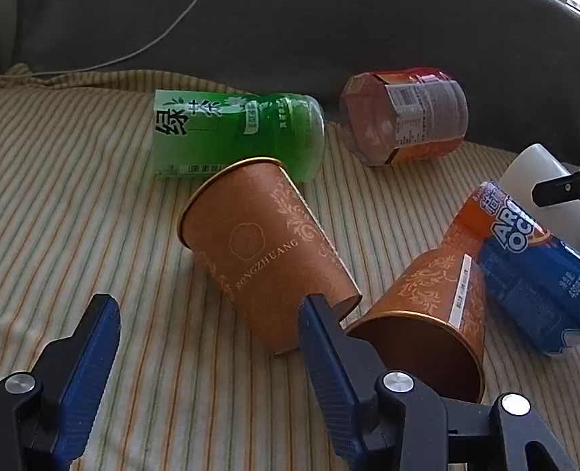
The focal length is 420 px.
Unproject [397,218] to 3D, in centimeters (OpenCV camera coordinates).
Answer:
(8.4, -1.2, 31.5)

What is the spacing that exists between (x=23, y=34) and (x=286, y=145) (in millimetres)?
335

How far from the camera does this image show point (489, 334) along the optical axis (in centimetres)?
24.9

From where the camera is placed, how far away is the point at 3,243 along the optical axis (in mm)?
210

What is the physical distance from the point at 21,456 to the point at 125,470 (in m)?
0.117

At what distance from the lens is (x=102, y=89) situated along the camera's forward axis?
367mm

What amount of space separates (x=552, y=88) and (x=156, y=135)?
0.493 metres

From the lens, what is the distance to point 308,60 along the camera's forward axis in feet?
1.320

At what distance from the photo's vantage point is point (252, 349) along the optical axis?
0.686ft

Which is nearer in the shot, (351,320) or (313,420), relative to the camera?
(313,420)

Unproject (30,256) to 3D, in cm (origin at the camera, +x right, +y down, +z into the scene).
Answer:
(-15.1, 1.5, 21.0)

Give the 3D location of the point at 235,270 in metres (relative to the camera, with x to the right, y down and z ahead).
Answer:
(-0.025, 0.016, 0.192)

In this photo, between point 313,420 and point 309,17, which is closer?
point 313,420

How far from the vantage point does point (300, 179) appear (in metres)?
0.296

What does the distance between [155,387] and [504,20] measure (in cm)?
48.7

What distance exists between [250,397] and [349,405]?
12.2 cm

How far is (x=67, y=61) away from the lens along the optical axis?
14.70 inches

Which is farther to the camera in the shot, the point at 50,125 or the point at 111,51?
the point at 111,51

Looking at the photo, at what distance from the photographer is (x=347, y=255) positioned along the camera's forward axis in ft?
0.903

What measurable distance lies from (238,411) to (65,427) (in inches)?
4.98

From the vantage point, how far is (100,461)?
146 mm

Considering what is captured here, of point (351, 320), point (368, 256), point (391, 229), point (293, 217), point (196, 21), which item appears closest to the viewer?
point (293, 217)

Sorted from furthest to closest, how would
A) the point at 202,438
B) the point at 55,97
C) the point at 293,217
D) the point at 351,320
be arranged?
the point at 55,97, the point at 351,320, the point at 293,217, the point at 202,438
